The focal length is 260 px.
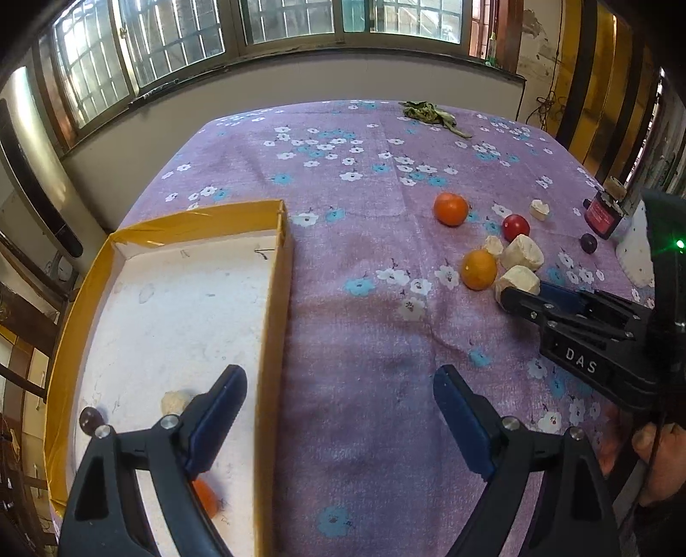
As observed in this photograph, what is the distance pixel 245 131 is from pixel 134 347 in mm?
398

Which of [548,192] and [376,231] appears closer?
[376,231]

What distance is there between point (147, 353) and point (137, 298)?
2.80 inches

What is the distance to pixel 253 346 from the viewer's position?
0.184 m

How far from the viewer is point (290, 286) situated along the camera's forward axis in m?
0.212

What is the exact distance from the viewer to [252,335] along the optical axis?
189 mm

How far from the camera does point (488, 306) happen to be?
0.627ft

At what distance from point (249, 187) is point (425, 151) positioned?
0.840 ft

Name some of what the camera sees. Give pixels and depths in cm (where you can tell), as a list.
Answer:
- dark fruit [91,418]
- yellow box [274,300]: 16.6 cm

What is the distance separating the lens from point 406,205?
26.2cm

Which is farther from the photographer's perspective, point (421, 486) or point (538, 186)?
point (538, 186)

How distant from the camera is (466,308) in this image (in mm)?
193

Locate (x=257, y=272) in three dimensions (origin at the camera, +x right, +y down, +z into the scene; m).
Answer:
(-0.071, -0.020, 0.222)

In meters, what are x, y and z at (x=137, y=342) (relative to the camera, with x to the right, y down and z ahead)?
(-0.185, 0.043, 0.188)

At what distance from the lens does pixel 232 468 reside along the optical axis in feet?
0.444

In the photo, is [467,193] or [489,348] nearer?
[489,348]

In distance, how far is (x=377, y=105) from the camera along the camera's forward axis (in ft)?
1.477

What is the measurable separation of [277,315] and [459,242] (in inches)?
7.05
